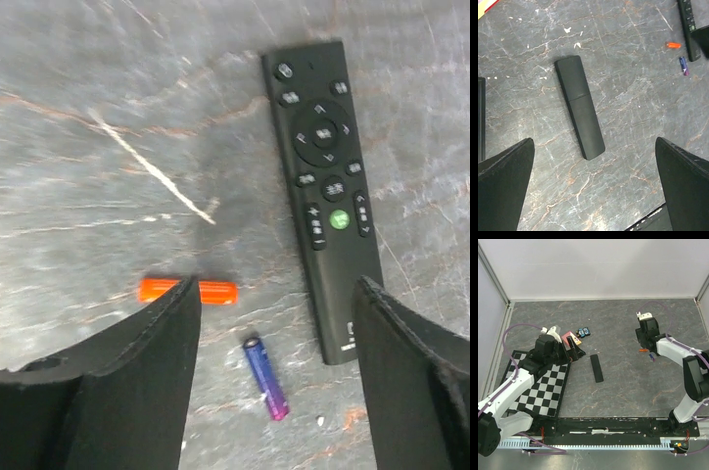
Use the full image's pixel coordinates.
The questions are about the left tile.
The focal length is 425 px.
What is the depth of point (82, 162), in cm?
17.4
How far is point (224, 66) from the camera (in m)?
0.186
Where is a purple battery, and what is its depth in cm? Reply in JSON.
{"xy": [264, 377], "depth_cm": 20.6}
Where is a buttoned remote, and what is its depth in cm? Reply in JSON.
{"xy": [325, 196], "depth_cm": 19.5}
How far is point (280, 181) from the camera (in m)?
0.201
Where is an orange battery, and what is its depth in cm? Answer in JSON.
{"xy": [215, 292], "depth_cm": 19.0}
